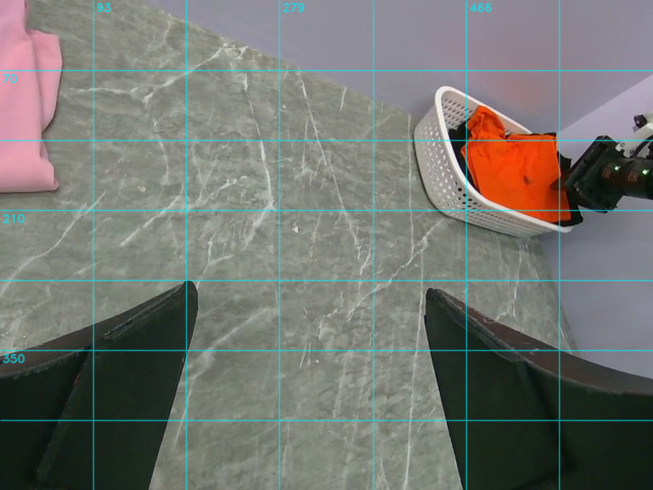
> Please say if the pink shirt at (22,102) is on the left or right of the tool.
left
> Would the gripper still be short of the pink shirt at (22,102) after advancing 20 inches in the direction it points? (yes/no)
no
